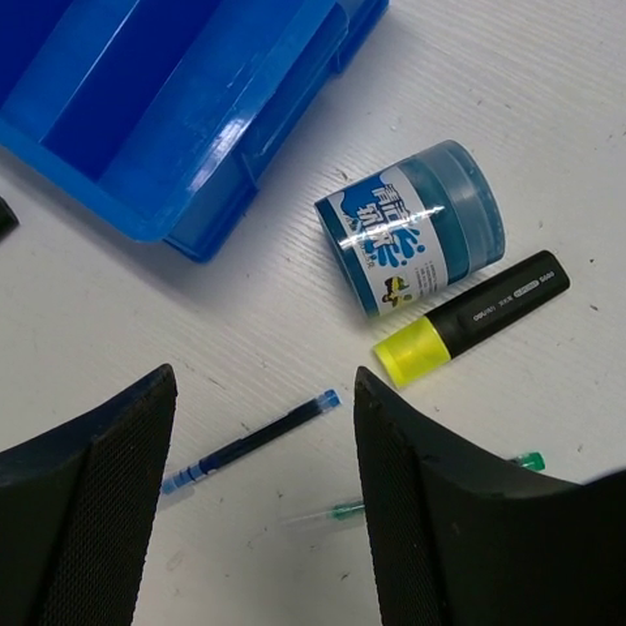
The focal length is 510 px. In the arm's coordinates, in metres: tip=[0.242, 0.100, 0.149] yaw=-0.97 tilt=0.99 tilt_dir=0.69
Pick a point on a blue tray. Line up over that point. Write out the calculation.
Blue tray: at (155, 107)
Going straight down, the gripper lands at: (305, 374)
Offset right in the picture ≈ -0.089 m
Offset up in the picture ≈ 0.157 m
Picture right, in the arm's axes = (cos(yaw), sin(yaw)) = (cos(-0.97), sin(-0.97)) = (0.565, -0.825)
Picture up, in the arm's axes = (-sin(yaw), cos(yaw)) = (0.825, 0.565)
Move = offset right * picture right + offset up * picture up = -0.089 * (0.565, -0.825) + 0.157 * (0.825, 0.565) = (0.079, 0.162) m
Goal = tip + move = (0.242, 0.100) + (0.079, 0.162) = (0.321, 0.262) m
Length of the move = sqrt(0.079^2 + 0.162^2) = 0.180 m
Lined up to begin with (within 0.02 m)? 0.180 >= 0.02, so no
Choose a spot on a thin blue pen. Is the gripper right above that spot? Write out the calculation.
Thin blue pen: at (320, 404)
Going straight down, the gripper lands at: (305, 374)
Offset right in the picture ≈ 0.008 m
Offset up in the picture ≈ -0.016 m
Picture right, in the arm's axes = (cos(yaw), sin(yaw)) = (cos(-0.97), sin(-0.97)) = (0.565, -0.825)
Picture up, in the arm's axes = (-sin(yaw), cos(yaw)) = (0.825, 0.565)
Move = offset right * picture right + offset up * picture up = 0.008 * (0.565, -0.825) + (-0.016) * (0.825, 0.565) = (-0.009, -0.016) m
Goal = tip + move = (0.242, 0.100) + (-0.009, -0.016) = (0.233, 0.084) m
Length of the move = sqrt((-0.009)^2 + (-0.016)^2) = 0.018 m
Lined up (within 0.02 m)? 0.018 < 0.02, so yes
